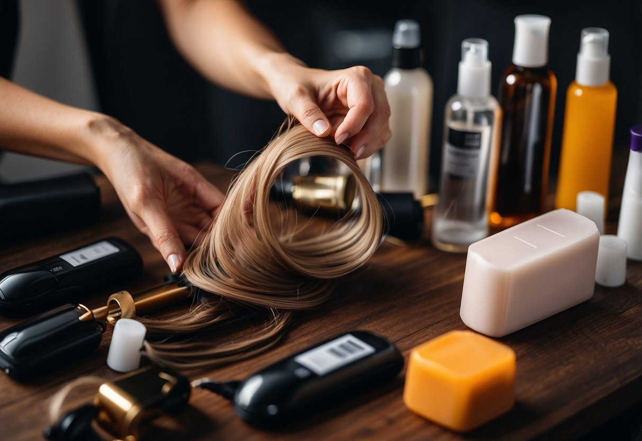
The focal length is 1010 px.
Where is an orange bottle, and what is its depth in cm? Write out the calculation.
Position in the image: (587, 123)
Opposite edges: (575, 209), (599, 27)
Size in the image = sqrt((599 - 575)^2 + (209 - 27)^2) = 184 px
Physical size: about 16.9 cm
Depth = focal length * physical size / size in the image = 1010 * 16.9 / 184 = 92.8 cm
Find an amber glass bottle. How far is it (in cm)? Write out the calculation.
Position in the image: (524, 127)
Opposite edges: (515, 223), (534, 15)
Size in the image = sqrt((534 - 515)^2 + (223 - 15)^2) = 209 px
Physical size: about 19.2 cm
Depth = focal length * physical size / size in the image = 1010 * 19.2 / 209 = 92.8 cm
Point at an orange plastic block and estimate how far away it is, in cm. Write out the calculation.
Position in the image: (461, 380)
Opposite edges: (404, 386), (514, 375)
Size in the image = sqrt((514 - 404)^2 + (386 - 375)^2) = 111 px
Physical size: about 7.4 cm
Depth = focal length * physical size / size in the image = 1010 * 7.4 / 111 = 67.3 cm
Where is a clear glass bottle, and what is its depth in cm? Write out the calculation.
Position in the image: (467, 152)
Opposite edges: (457, 250), (480, 38)
Size in the image = sqrt((480 - 457)^2 + (250 - 38)^2) = 213 px
Physical size: about 19.1 cm
Depth = focal length * physical size / size in the image = 1010 * 19.1 / 213 = 90.6 cm
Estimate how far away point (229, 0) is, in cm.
109.3
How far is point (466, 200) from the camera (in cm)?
92.0
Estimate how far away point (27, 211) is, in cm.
90.7
